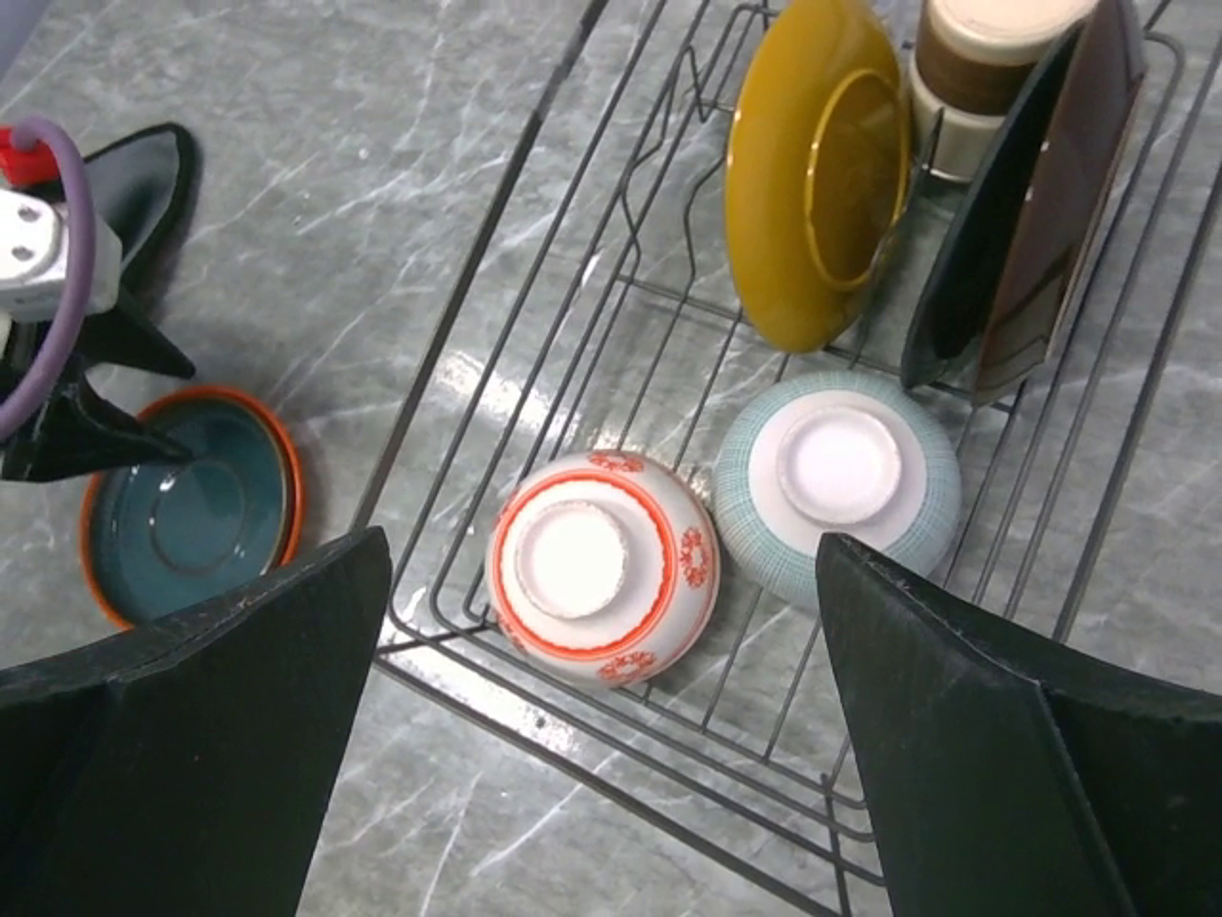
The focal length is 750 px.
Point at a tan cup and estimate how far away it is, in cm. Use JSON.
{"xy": [982, 67], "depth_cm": 30.1}
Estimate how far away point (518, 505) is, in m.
0.339
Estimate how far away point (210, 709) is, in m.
0.088
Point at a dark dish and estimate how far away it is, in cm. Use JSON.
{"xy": [1041, 193], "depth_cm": 22.8}
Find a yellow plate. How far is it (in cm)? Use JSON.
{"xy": [818, 163], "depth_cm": 28.7}
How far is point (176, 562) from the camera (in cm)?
43.8
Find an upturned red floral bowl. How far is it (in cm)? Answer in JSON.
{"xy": [602, 568], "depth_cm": 30.4}
